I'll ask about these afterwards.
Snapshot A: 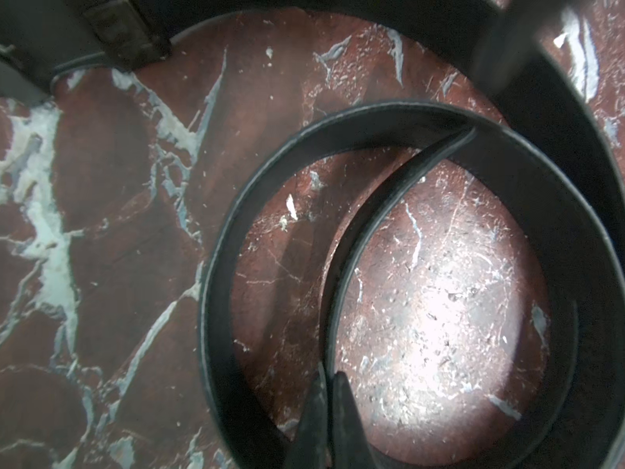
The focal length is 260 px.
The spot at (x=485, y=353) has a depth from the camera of 5.0 inches.
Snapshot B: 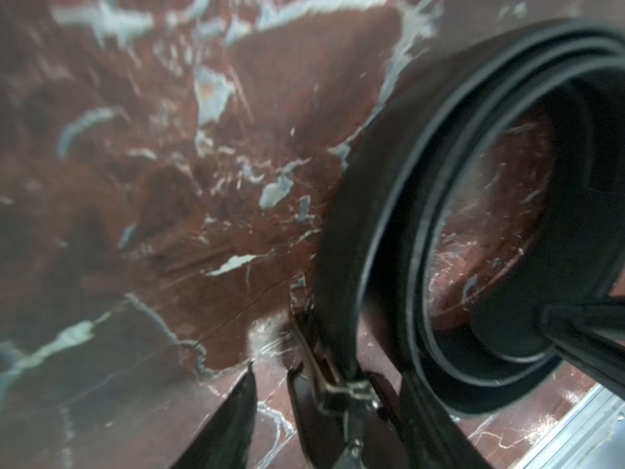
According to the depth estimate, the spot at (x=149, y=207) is 3.2 inches from the camera.
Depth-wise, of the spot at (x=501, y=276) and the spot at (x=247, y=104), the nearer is the spot at (x=247, y=104).
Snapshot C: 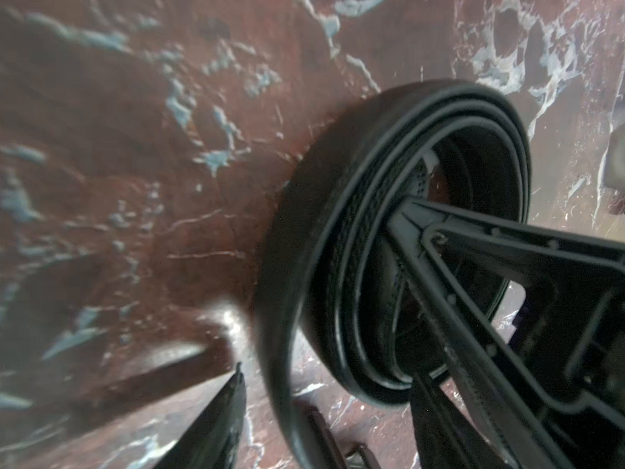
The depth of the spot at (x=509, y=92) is 5.6 inches.
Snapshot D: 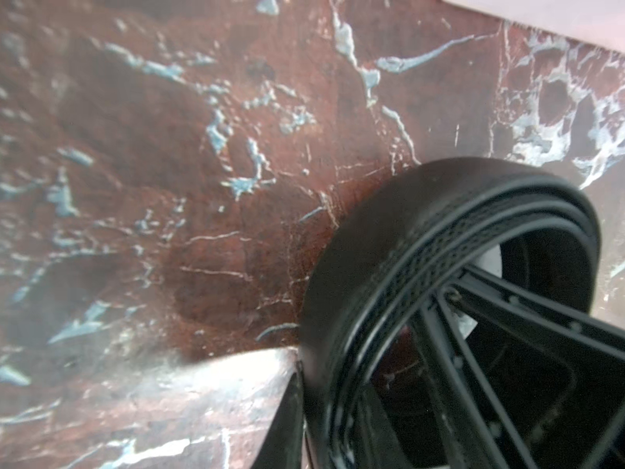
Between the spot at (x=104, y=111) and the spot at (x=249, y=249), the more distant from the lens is the spot at (x=249, y=249).
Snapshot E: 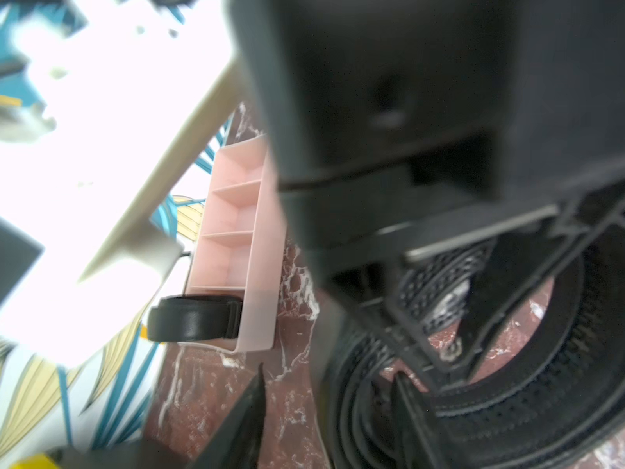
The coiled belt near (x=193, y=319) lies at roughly 11.8 inches from the camera.
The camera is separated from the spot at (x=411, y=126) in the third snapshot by 3.2 inches.
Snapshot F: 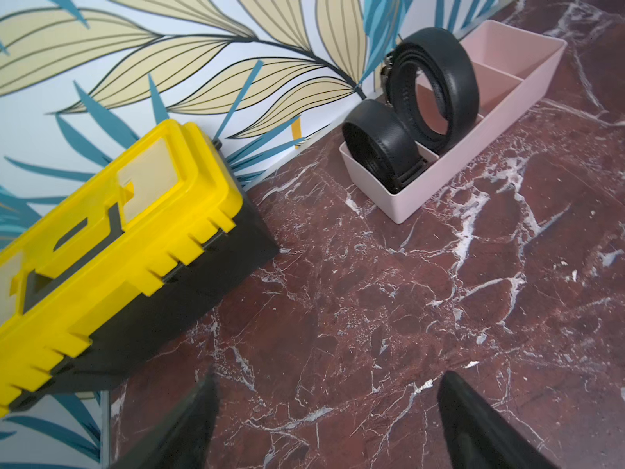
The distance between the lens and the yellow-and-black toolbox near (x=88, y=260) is 11.3 inches.
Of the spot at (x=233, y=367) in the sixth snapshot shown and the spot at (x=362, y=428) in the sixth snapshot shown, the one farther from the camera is the spot at (x=233, y=367) in the sixth snapshot shown.
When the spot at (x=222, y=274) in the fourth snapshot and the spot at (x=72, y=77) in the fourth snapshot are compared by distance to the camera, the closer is the spot at (x=72, y=77) in the fourth snapshot.
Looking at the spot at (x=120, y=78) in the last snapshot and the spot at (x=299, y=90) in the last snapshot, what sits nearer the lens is the spot at (x=120, y=78) in the last snapshot.
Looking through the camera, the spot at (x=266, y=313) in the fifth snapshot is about 14.5 inches away.
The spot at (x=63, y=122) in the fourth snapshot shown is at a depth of 2.7 inches.
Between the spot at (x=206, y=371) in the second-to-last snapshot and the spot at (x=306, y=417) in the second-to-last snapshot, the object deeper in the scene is the spot at (x=206, y=371) in the second-to-last snapshot.
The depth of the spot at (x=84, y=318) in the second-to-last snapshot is 2.5 inches.
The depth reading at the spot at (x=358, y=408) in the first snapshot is 4.9 inches.
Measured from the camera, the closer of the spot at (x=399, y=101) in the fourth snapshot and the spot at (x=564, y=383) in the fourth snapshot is the spot at (x=564, y=383) in the fourth snapshot.
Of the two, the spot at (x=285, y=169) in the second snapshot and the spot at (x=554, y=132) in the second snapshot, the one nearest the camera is the spot at (x=285, y=169) in the second snapshot.
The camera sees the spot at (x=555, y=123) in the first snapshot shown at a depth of 4.8 inches.
